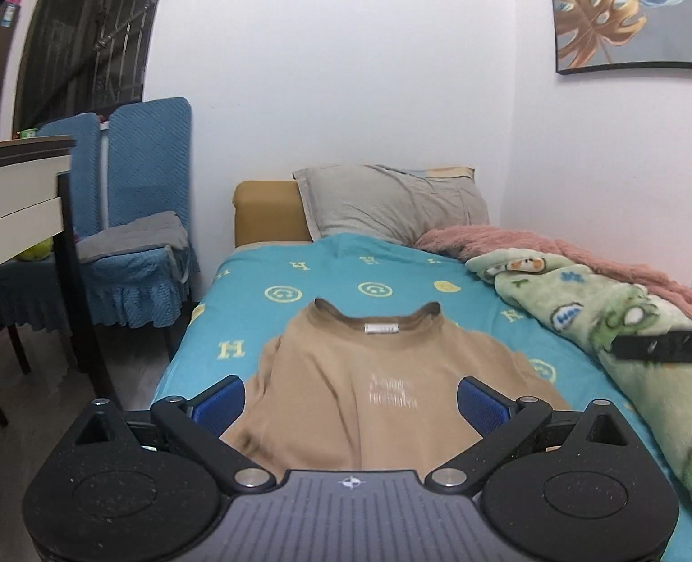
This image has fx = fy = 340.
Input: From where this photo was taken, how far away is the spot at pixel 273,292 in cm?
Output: 68.8
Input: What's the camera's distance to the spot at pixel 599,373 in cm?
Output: 47.6
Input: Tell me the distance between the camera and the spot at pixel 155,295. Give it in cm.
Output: 86.8
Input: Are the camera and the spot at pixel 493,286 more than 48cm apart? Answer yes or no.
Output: yes
